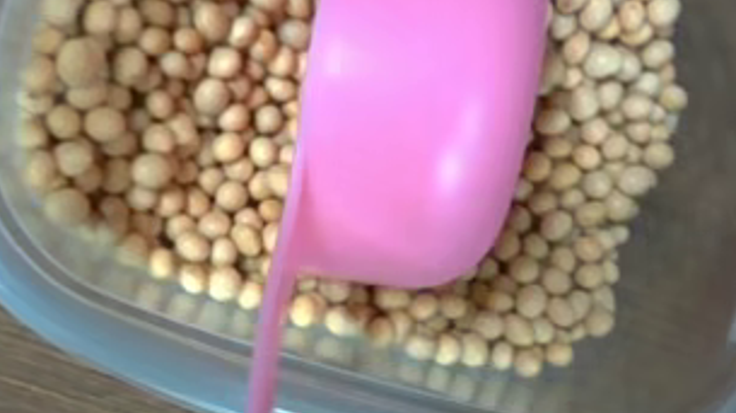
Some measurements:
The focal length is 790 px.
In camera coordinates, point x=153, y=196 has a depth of 15.3cm.
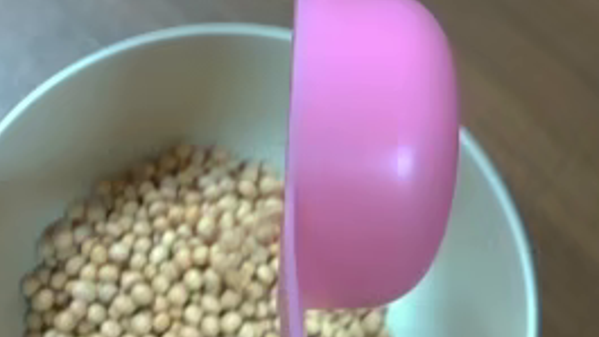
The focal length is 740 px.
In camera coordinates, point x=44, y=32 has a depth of 35.5cm.
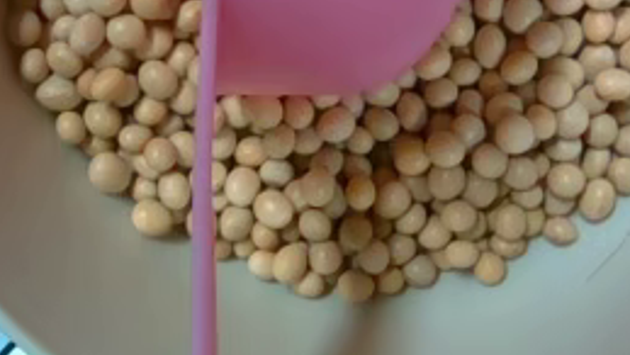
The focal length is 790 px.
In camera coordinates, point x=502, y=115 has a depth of 15.0cm.
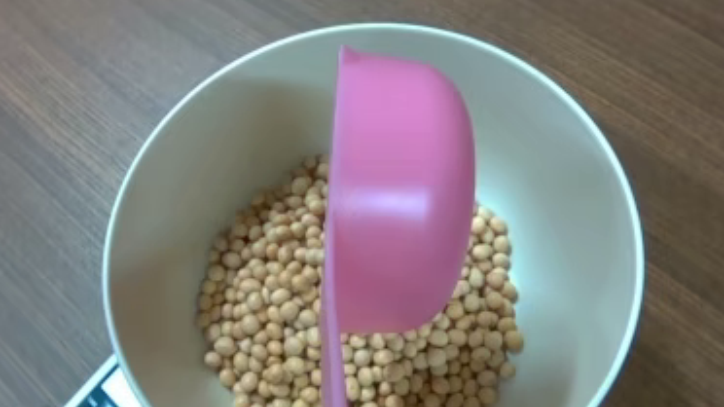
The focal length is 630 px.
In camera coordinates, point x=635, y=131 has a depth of 32.7cm.
